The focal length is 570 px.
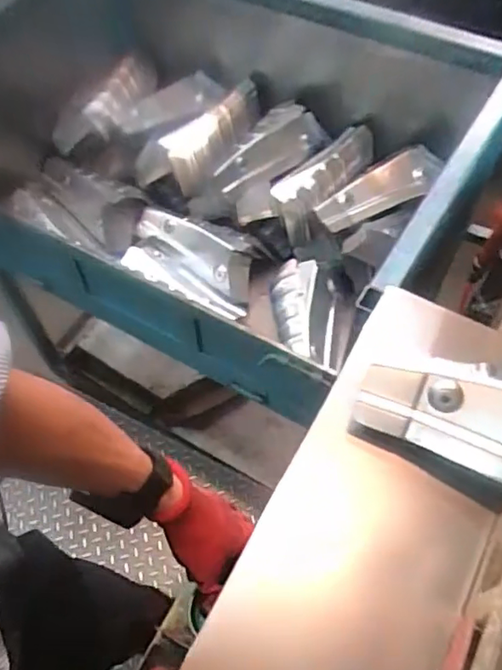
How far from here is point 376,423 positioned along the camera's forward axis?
1.952ft

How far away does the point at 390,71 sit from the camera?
134.5cm

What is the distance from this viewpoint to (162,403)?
171.4cm

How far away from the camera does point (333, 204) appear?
1255 mm

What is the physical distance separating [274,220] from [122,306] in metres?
0.40

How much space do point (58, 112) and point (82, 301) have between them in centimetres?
45.9

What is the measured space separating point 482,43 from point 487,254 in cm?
52.4

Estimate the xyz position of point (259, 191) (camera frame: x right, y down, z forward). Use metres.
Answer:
(0.019, -0.324, 1.362)

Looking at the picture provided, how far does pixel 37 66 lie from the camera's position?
1.36 meters

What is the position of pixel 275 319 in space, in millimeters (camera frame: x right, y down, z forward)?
(54, -31, 1295)

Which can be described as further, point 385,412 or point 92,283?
point 92,283

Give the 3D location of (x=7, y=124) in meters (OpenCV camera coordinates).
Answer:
(-0.591, -0.503, 1.436)

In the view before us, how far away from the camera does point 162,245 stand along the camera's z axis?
1366mm

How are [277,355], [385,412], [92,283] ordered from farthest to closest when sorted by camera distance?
[92,283] → [277,355] → [385,412]

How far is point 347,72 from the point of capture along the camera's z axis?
1.42 metres

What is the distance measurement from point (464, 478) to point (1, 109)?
53.32 inches

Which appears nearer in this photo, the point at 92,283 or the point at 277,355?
the point at 277,355

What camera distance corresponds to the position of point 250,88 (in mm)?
1599

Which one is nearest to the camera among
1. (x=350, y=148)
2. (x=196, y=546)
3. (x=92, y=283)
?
(x=196, y=546)

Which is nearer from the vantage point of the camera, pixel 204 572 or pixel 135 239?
pixel 204 572

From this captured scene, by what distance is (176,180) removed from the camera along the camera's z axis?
143.9cm

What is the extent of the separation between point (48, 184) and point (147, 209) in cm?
26.9

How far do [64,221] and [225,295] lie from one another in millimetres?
446
